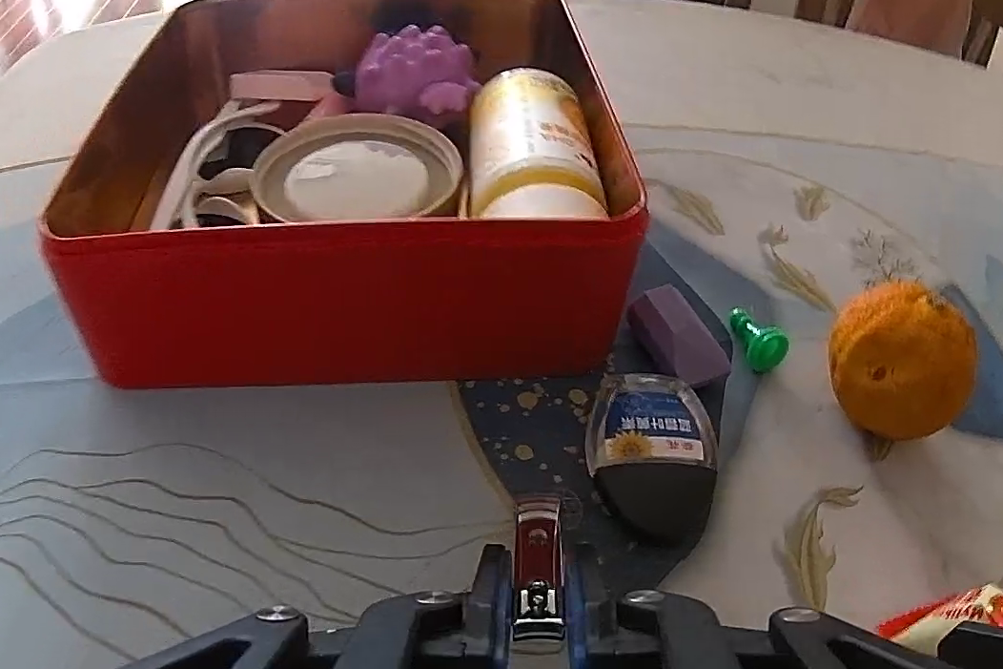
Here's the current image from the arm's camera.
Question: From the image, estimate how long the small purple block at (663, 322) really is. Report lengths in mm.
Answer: ~37 millimetres

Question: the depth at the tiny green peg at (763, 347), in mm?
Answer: ~241 millimetres

